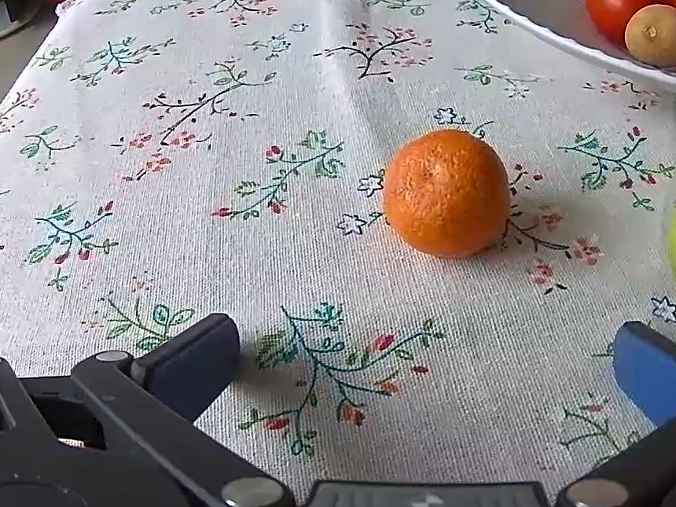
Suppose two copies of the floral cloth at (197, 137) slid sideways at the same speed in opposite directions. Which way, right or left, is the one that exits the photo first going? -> left
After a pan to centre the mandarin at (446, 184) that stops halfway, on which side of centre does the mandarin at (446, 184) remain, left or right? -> right
